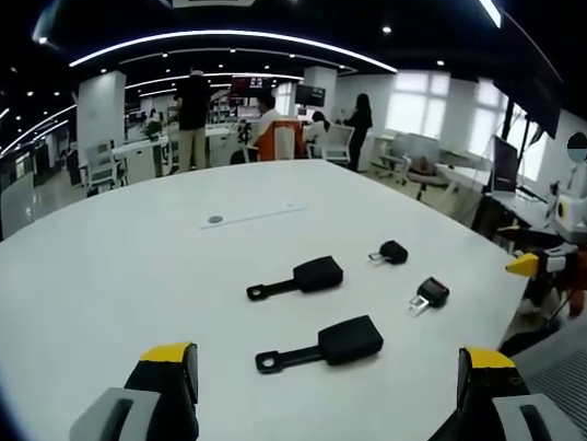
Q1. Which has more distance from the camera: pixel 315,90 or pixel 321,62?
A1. pixel 321,62

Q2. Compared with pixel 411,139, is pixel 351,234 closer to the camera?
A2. yes

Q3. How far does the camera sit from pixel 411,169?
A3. approximately 3.10m

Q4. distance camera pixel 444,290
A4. approximately 0.32m

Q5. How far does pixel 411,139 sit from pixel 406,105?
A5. approximately 2.04m

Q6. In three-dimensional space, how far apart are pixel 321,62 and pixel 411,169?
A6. approximately 4.55m

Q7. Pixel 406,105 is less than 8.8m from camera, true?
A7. yes

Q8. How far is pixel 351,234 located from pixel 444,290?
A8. approximately 0.26m

